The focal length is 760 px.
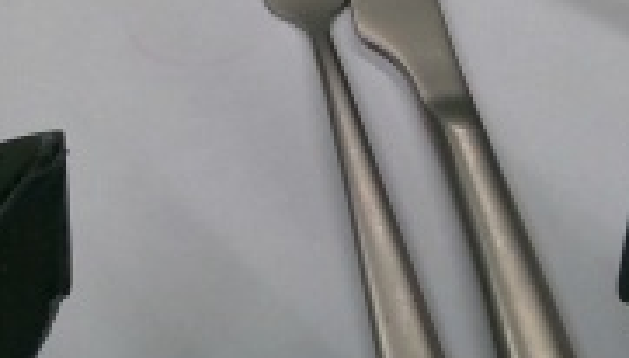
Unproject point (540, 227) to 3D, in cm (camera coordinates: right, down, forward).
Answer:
(4.3, 0.9, 14.9)

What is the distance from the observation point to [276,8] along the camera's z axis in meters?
0.184

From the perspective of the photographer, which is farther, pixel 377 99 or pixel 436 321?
pixel 377 99

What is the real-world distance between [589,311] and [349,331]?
0.043 m

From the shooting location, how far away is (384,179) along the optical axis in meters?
0.156

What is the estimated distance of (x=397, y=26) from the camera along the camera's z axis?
7.05 inches

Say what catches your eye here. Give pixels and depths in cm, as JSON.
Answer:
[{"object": "steel fork", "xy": [352, 133], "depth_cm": 16.1}]

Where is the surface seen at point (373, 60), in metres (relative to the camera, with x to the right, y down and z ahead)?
(0.014, -0.028, 0.175)

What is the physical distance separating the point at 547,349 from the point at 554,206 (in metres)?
0.030

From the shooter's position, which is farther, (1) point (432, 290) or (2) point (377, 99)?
(2) point (377, 99)

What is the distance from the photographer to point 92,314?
0.463 feet

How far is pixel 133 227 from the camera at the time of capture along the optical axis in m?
0.151

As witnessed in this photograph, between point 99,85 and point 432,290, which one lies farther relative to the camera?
point 99,85

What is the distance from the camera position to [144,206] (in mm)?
154

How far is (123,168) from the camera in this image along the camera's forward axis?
159mm

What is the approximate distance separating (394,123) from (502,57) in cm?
3.2

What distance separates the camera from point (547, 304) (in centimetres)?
13.9

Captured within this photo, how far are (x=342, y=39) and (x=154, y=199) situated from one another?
0.196 ft
